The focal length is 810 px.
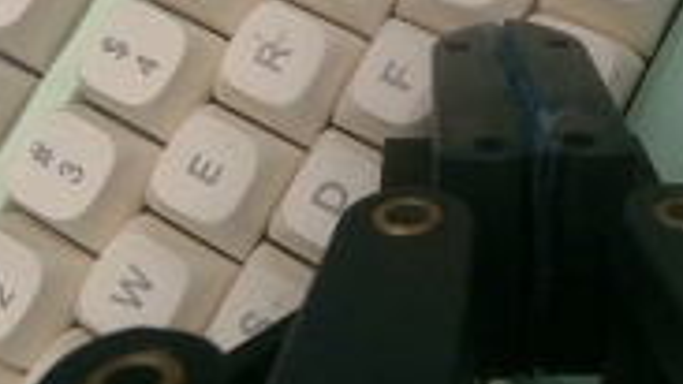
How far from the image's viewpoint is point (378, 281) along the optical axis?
0.236 ft

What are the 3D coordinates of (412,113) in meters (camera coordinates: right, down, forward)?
(0.013, -0.014, 0.144)

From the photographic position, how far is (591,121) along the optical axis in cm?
9.1

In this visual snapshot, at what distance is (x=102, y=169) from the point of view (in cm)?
15.2

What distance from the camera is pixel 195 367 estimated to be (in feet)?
0.221

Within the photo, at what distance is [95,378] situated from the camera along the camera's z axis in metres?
0.067

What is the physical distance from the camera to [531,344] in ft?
0.312

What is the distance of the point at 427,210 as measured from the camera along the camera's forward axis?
82mm

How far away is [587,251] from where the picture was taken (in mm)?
89

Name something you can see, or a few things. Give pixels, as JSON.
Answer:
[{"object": "cream keys", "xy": [285, 50]}]

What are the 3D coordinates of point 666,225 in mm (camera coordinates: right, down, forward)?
(32, 3, 76)
